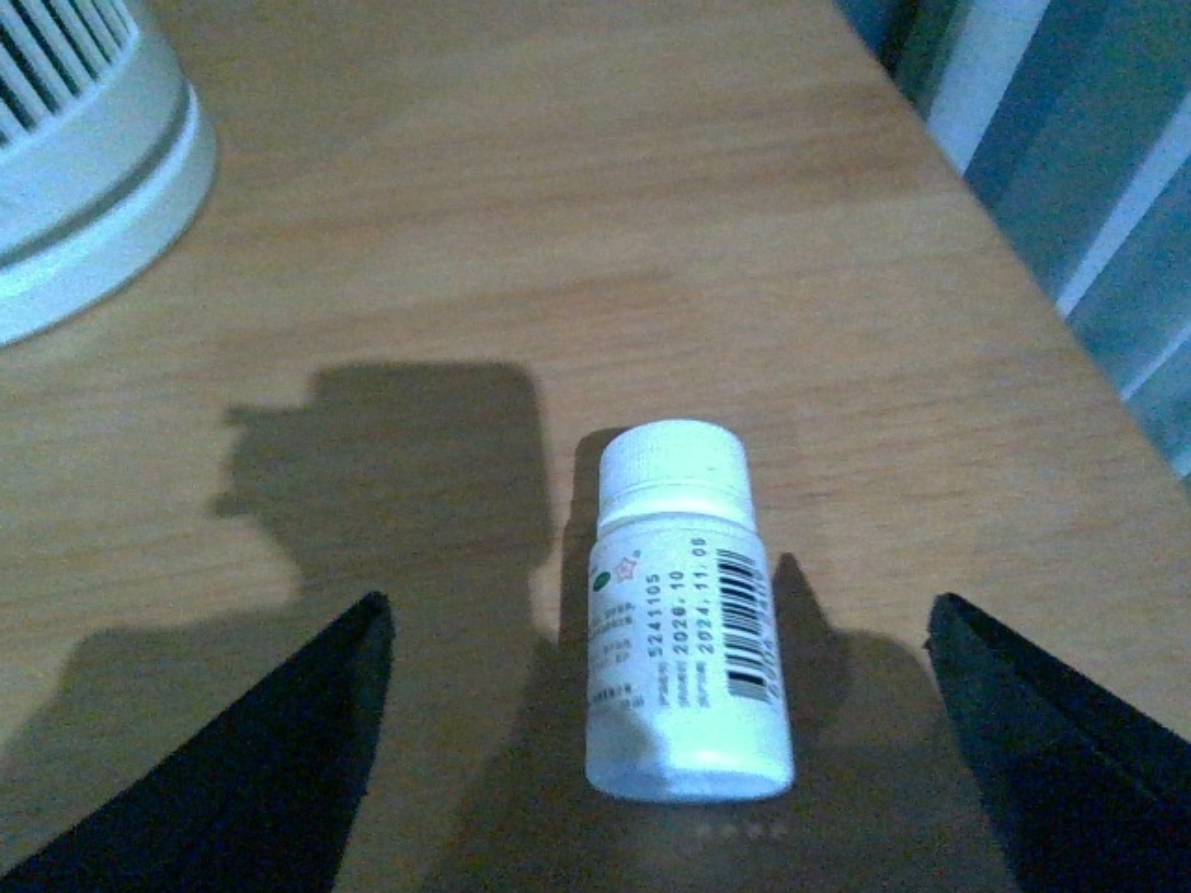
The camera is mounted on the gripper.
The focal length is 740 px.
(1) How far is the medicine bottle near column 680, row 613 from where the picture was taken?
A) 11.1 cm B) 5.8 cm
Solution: A
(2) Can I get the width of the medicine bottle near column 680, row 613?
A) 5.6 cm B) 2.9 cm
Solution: B
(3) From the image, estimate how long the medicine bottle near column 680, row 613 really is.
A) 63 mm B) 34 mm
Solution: A
